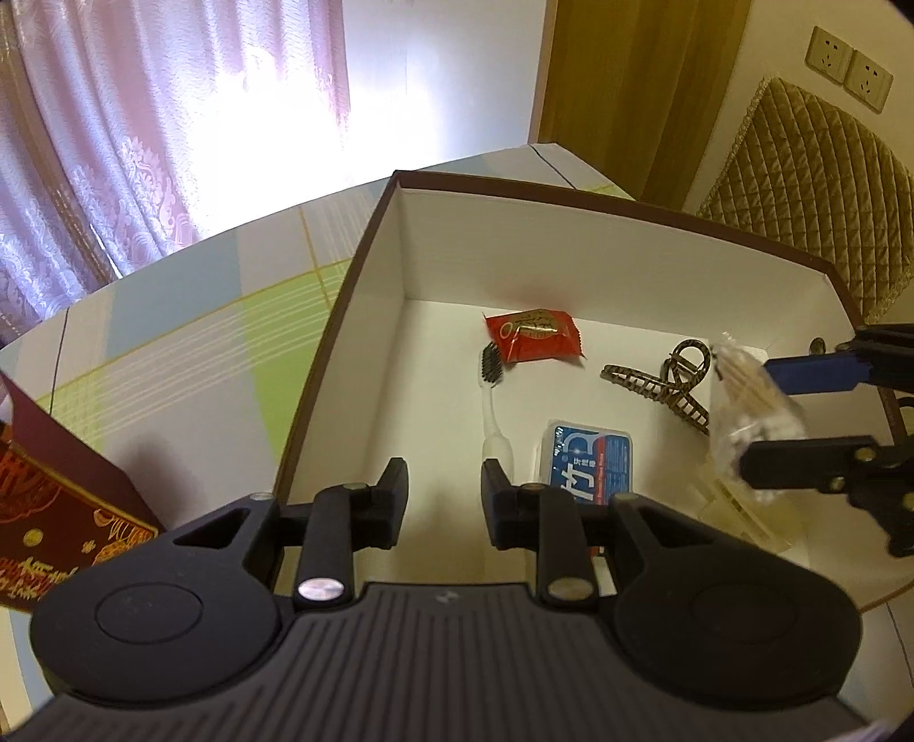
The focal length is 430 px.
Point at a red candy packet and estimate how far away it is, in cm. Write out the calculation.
Position in the image: (534, 334)
Edge pixels: (532, 309), (535, 361)
Span in pixels = sqrt((535 - 532)**2 + (361 - 309)**2) = 52 px
True span ~ 3.6 cm
Distance = focal length * true span / span in pixels = 430 * 3.6 / 52 = 29.8 cm
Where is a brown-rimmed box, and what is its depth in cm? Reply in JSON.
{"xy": [572, 197], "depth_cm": 24.0}
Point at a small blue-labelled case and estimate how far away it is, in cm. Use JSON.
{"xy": [594, 457], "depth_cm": 23.1}
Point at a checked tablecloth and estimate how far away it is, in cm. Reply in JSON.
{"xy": [172, 343], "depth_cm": 30.4}
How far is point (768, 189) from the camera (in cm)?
56.4
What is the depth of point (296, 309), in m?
0.33
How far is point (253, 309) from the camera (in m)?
0.33
